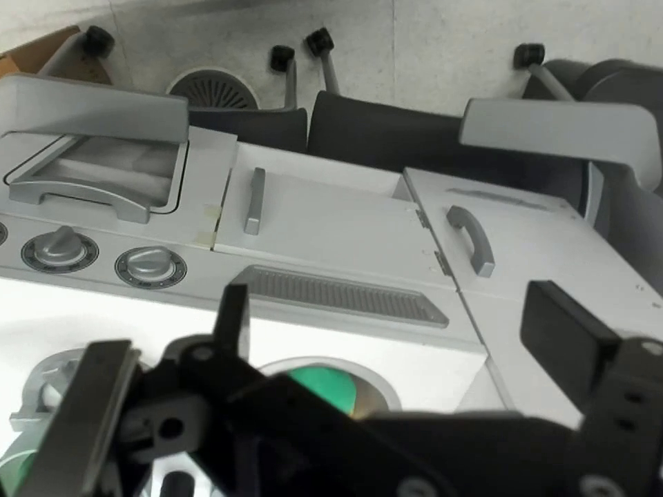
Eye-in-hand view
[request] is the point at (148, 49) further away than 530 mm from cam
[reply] Yep.
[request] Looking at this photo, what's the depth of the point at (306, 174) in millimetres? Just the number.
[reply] 698
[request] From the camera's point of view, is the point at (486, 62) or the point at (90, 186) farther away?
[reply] point at (486, 62)
